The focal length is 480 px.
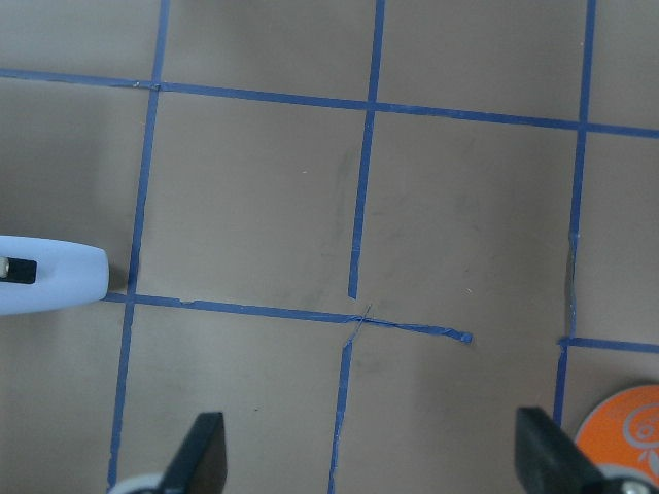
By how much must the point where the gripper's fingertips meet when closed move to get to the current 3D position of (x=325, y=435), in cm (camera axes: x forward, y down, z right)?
(36.7, 14.9, -1.8)

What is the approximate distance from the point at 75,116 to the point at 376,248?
1.201 ft

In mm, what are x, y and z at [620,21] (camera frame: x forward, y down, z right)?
(530, -254, 323)

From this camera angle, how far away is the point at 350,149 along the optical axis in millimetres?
530

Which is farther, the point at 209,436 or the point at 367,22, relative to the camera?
the point at 367,22

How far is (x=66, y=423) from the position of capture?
1.734ft

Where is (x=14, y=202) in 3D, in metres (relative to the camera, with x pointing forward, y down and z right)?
(0.532, -0.052, -0.353)

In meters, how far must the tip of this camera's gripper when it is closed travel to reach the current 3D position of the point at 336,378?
0.377

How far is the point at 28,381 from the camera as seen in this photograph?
529 mm

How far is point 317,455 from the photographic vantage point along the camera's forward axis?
1.728ft

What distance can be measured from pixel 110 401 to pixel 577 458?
0.526 m

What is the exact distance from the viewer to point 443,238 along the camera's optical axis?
52.8 centimetres

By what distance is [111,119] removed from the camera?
0.532 m

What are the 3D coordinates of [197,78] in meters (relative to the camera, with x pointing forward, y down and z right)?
(0.532, -0.189, -0.149)

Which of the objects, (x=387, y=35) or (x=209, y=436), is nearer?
(x=209, y=436)

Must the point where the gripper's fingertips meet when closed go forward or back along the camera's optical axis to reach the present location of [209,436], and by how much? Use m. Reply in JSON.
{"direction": "back", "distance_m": 0.031}

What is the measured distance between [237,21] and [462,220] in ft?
1.100

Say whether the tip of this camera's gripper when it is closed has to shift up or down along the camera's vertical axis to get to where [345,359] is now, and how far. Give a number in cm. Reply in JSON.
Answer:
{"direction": "down", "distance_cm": 6.5}

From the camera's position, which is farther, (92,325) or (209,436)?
(92,325)

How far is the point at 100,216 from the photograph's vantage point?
0.531 metres

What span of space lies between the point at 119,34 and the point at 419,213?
15.35 inches

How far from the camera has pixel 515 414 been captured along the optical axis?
526 mm

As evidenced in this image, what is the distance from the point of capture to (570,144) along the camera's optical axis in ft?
1.734

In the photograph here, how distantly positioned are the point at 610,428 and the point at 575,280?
0.514ft

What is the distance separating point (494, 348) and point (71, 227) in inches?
19.20
